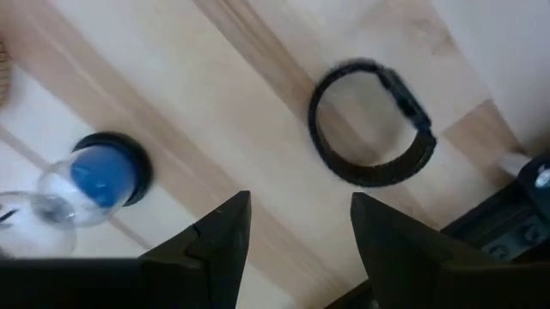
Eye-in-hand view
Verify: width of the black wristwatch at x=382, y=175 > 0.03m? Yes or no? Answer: yes
